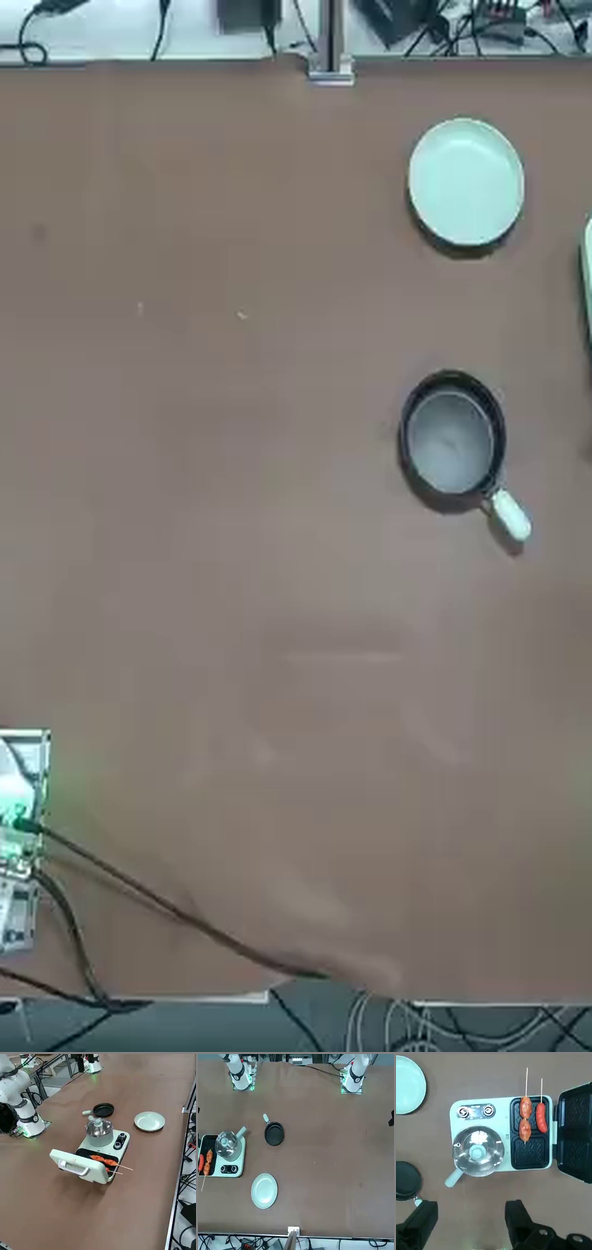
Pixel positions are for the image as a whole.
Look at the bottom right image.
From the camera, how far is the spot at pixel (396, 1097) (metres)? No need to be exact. It's roughly 0.57 m from the lens.
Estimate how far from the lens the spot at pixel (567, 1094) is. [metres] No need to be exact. Approximately 0.49 m.
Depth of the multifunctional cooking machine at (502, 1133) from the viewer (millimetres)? 561 mm or so.
